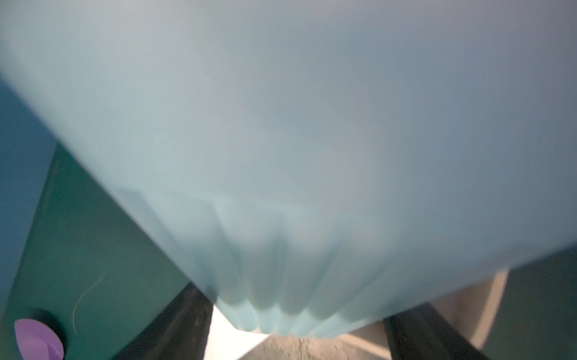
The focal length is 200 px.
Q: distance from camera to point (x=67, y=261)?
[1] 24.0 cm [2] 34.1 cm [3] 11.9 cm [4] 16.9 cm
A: [2]
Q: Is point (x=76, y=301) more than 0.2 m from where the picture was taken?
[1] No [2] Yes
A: [2]
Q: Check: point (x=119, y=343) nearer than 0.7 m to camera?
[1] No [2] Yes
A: [2]
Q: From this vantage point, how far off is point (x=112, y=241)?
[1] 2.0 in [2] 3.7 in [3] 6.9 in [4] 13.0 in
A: [4]
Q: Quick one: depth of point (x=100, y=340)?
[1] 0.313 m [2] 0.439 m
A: [1]
